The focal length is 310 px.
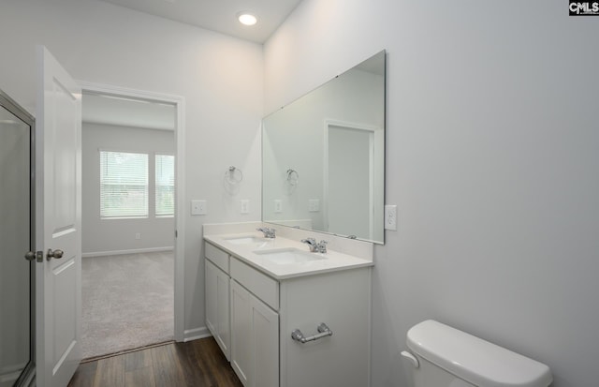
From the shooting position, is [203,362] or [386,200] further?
[203,362]

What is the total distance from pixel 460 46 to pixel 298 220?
162cm

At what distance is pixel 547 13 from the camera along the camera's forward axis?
998 millimetres

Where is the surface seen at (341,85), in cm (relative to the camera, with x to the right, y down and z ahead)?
(27, -69, 199)

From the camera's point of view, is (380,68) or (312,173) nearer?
(380,68)

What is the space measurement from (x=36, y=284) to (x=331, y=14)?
232 centimetres

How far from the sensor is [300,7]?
243 cm

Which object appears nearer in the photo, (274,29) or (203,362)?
(203,362)

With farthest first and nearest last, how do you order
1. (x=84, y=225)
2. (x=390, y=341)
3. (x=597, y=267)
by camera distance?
(x=84, y=225) → (x=390, y=341) → (x=597, y=267)

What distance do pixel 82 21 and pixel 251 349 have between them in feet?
8.72

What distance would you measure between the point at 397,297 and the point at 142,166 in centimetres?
633

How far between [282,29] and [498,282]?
254 cm

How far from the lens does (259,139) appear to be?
305 cm

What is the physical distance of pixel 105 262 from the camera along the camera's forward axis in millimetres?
5566

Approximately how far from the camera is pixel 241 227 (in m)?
2.93

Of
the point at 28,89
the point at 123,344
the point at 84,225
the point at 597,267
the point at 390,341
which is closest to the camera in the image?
the point at 597,267

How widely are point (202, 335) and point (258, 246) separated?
1123 millimetres

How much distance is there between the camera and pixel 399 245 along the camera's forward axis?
155 centimetres

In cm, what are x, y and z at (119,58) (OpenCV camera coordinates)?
(-144, -108, 248)

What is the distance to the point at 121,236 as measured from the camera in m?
6.27

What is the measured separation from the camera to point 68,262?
1999 millimetres

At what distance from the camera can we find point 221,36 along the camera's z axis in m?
2.87

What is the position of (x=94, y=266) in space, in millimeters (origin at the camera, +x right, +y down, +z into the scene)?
(-3485, 1244, 5277)
